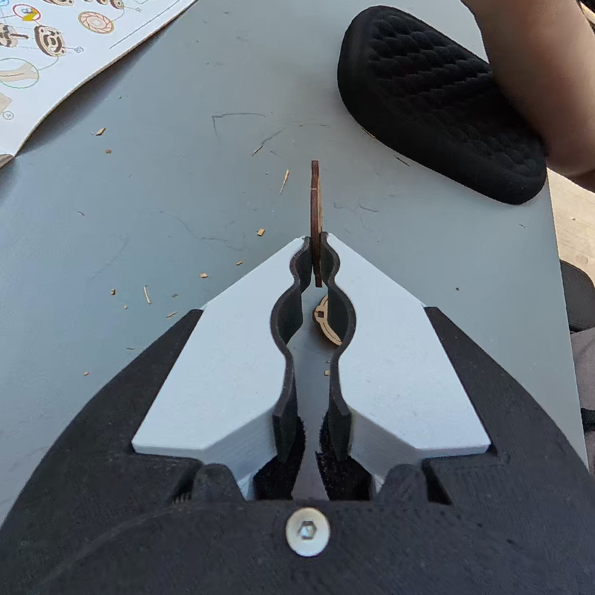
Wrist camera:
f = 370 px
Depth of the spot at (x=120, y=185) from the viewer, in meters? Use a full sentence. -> The camera is separated from the spot at (x=120, y=185) by 0.17 m.
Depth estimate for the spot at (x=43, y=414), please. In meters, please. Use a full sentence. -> The range from the camera to the spot at (x=43, y=414) is 0.14 m.
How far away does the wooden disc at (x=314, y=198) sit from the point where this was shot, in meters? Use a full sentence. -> Relative to the camera, the wooden disc at (x=314, y=198) sits at a depth of 0.14 m.
